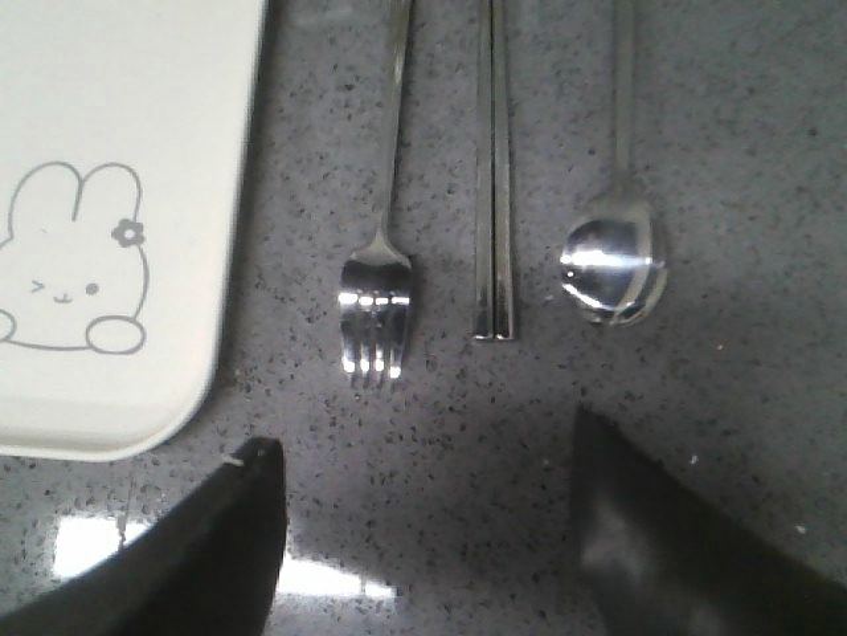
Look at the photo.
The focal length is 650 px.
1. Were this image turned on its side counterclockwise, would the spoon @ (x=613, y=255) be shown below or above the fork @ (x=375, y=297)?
above
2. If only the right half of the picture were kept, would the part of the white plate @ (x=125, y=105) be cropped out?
yes
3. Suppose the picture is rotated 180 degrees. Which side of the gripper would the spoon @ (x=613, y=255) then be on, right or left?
left
